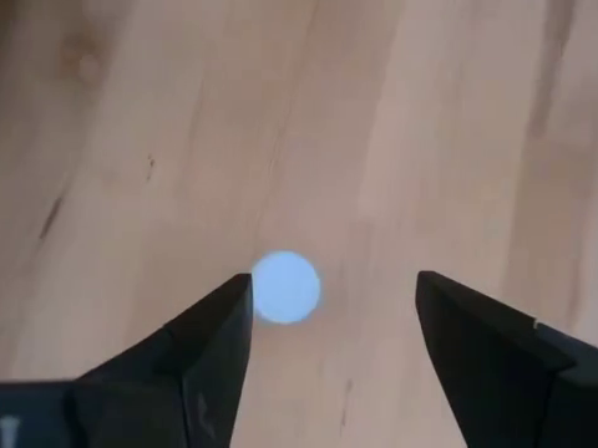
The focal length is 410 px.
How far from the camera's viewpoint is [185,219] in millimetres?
205

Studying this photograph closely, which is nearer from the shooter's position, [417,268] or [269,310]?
[269,310]

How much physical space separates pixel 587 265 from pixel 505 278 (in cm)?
5.7

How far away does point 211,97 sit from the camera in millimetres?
214

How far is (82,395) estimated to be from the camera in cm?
3.6

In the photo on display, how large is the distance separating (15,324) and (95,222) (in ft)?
0.193

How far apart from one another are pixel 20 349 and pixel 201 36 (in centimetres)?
18.0

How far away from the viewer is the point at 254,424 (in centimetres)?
20.0

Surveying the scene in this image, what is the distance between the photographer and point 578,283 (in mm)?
238

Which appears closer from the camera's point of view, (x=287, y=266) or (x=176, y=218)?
(x=287, y=266)

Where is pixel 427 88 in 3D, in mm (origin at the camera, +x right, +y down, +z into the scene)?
(76, -79, 235)

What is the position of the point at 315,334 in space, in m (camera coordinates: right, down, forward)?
(0.009, 0.057, 0.210)

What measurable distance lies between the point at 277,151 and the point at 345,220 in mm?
53

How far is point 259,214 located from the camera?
0.695 ft

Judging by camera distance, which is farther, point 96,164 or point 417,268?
point 417,268

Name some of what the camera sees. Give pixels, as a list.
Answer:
- white-capped bottle (284, 286)

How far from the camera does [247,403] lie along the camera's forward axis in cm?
20.1

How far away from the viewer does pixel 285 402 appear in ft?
0.669
